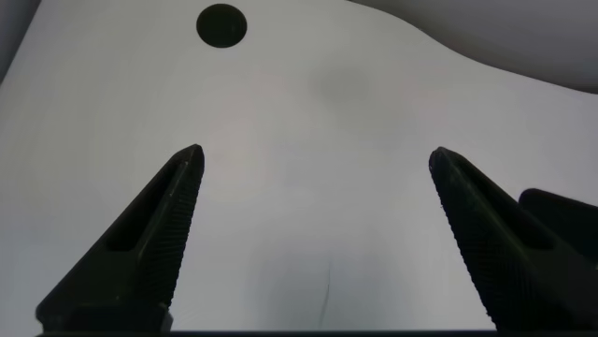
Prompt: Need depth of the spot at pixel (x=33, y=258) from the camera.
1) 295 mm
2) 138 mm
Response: 1)

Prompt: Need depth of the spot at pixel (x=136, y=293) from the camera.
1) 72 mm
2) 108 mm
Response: 1)

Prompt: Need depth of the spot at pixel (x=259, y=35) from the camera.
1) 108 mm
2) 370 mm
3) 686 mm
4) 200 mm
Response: 2)

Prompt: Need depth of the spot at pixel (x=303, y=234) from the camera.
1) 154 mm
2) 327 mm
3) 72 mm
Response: 2)

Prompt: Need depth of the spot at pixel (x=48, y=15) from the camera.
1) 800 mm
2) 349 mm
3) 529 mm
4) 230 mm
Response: 2)

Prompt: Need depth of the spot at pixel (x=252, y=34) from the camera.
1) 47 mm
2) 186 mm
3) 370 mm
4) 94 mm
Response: 3)

